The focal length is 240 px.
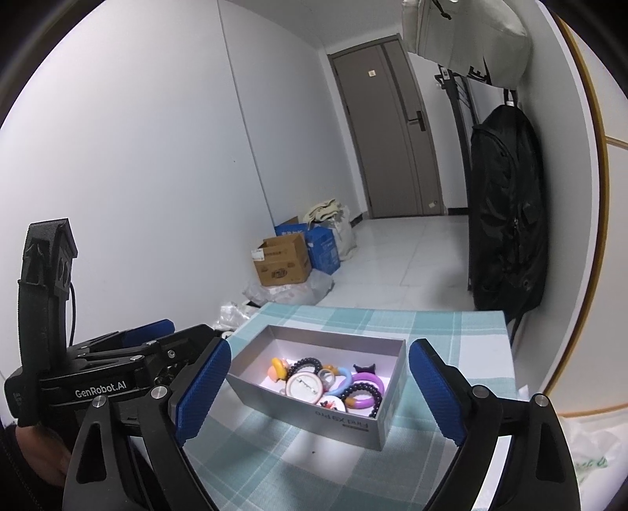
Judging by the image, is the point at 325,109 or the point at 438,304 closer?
the point at 438,304

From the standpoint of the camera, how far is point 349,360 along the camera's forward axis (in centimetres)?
27.0

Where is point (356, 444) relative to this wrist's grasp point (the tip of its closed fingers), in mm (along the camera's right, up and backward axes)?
(31, -122, -52)

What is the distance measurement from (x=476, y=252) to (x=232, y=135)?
1312 mm

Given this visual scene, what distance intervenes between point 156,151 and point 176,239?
0.426 metres

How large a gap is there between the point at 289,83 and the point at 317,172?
828 mm

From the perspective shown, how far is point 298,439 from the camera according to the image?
205 millimetres

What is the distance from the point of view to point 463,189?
1964 millimetres

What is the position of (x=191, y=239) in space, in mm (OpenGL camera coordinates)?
(-606, 155, -1008)

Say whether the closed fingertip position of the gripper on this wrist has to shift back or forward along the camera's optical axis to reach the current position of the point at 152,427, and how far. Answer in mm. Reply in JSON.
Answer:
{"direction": "back", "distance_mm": 82}

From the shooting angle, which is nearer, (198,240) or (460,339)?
(460,339)

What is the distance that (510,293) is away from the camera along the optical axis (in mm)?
361

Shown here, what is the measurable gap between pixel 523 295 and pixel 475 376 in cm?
25.4

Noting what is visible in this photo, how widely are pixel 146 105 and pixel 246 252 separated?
0.968 metres

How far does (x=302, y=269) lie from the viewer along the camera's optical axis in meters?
1.239

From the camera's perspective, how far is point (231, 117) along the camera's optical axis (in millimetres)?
1114

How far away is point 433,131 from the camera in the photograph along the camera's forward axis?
1844mm

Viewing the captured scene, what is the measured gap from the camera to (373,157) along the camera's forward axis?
2.294 meters

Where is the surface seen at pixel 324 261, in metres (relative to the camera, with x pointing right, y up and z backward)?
(0.017, 0.070, -1.470)

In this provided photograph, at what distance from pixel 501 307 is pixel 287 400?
17.68 inches

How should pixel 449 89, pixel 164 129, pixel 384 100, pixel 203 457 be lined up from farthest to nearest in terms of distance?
pixel 384 100
pixel 164 129
pixel 449 89
pixel 203 457

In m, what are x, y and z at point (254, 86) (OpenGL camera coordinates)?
(-0.448, 1.234, -1.213)

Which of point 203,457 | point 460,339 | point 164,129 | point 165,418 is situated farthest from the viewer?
point 164,129

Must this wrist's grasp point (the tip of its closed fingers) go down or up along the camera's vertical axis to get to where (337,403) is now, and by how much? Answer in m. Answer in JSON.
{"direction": "down", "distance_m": 0.094}

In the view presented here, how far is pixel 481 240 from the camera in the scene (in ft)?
1.315

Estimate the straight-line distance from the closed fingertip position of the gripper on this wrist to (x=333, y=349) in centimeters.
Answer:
15.5

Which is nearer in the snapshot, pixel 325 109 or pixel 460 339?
pixel 460 339
